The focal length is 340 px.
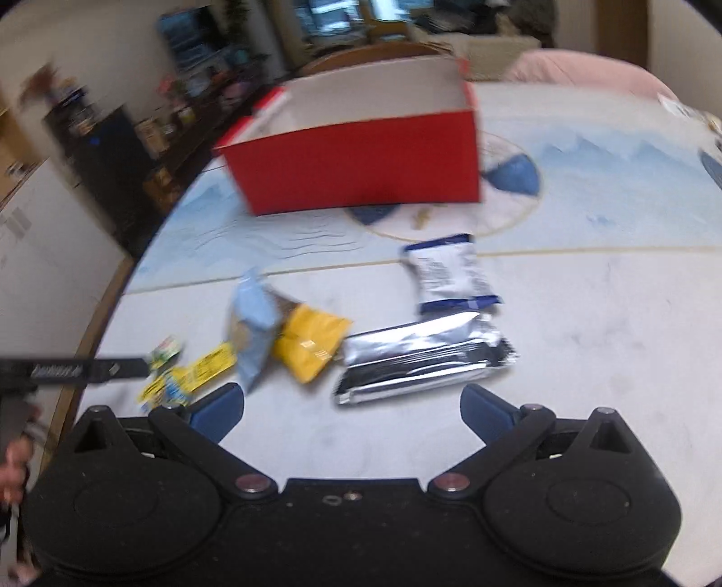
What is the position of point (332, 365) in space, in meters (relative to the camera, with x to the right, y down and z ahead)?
(-0.018, 0.043, 0.254)

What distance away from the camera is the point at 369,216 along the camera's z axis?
348mm

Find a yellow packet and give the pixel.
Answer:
[312,340]

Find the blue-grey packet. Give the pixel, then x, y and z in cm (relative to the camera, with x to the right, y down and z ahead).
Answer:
[254,325], at (-6.9, 1.1, 22.2)

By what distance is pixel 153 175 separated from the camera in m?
1.926

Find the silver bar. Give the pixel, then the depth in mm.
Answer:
(424, 356), 218 mm

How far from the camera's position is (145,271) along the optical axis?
416mm

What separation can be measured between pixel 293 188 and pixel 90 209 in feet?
7.414

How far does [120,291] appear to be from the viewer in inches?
70.17

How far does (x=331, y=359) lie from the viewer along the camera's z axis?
0.256 meters

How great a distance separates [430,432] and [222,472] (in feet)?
0.570

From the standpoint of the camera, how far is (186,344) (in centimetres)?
30.8

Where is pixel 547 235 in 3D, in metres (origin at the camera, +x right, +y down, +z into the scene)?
(0.180, -0.070, 0.275)

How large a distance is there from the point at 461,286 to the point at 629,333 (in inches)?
5.83

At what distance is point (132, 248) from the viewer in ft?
6.366

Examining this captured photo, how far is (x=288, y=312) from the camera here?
0.269 meters

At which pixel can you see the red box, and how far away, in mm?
(361, 166), 312 mm

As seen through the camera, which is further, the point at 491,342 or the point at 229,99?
the point at 229,99

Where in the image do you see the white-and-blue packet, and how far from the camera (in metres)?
(451, 273), 0.252 metres

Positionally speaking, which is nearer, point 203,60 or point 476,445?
point 476,445

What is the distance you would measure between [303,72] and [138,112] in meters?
2.342

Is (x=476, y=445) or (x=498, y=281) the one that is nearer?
(x=476, y=445)
